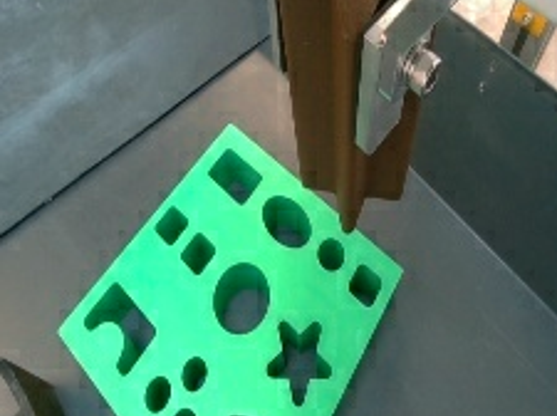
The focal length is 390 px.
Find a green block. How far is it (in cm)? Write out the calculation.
Position in the image: (162, 338)
Endpoints: (128, 244), (331, 414)
Span in pixels = sqrt((331 - 128)**2 + (414 - 244)**2) = 265 px
Real span ~ 22.9 cm
Distance from the camera = focal length * real span / span in pixels = 390 * 22.9 / 265 = 33.7 cm
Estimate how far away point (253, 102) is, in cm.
53.0
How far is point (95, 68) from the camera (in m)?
0.48
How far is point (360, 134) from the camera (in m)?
0.14
